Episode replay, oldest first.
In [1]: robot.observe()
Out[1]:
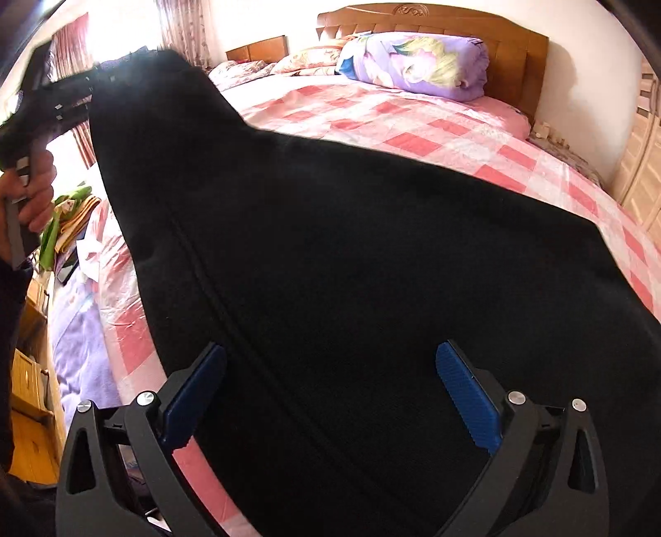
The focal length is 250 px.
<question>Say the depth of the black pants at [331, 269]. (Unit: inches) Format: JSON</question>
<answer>{"value_in": 6.0}</answer>
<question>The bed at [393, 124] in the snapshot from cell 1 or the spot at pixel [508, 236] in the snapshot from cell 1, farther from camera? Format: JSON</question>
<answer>{"value": "bed at [393, 124] in the snapshot from cell 1"}</answer>
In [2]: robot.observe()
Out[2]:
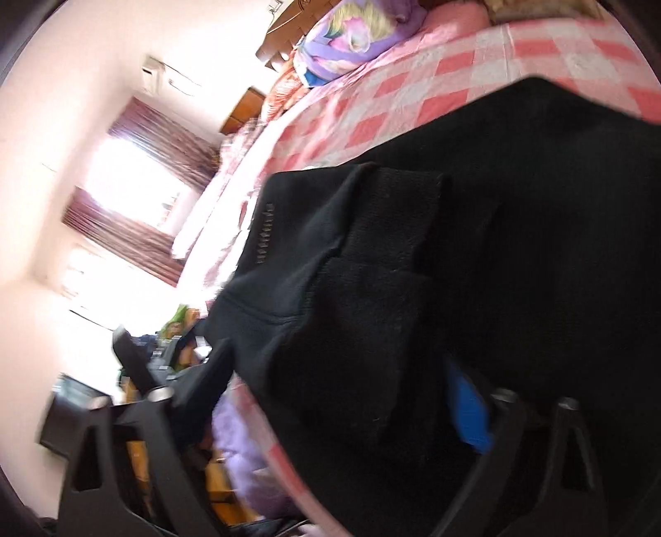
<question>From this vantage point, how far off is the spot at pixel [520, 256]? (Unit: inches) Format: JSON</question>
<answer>{"value_in": 3.8}</answer>
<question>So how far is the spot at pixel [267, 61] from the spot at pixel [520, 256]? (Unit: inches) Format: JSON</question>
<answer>{"value_in": 98.9}</answer>
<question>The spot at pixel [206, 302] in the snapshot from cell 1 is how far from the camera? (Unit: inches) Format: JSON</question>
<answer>{"value_in": 5.7}</answer>
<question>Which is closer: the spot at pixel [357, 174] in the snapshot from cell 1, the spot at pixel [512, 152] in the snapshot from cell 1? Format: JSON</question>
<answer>{"value": "spot at pixel [357, 174] in the snapshot from cell 1"}</answer>
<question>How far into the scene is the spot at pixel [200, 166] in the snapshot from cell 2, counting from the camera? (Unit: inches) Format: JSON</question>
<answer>{"value_in": 142.8}</answer>
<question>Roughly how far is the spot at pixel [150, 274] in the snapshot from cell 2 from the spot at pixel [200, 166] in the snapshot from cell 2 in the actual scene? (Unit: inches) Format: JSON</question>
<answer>{"value_in": 78.6}</answer>
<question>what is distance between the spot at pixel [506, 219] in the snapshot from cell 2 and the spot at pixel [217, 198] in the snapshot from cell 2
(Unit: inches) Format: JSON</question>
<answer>{"value_in": 103.7}</answer>
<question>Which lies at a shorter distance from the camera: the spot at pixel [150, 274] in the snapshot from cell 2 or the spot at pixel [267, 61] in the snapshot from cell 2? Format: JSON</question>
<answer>{"value": "spot at pixel [267, 61] in the snapshot from cell 2"}</answer>
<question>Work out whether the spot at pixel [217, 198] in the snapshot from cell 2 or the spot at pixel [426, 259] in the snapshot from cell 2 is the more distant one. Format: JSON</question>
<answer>{"value": "spot at pixel [217, 198] in the snapshot from cell 2"}</answer>
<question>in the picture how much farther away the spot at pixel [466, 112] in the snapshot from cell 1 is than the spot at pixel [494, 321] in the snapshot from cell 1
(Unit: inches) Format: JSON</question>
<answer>{"value_in": 23.8}</answer>
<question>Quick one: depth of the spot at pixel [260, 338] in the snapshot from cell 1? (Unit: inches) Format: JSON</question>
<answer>{"value_in": 5.1}</answer>
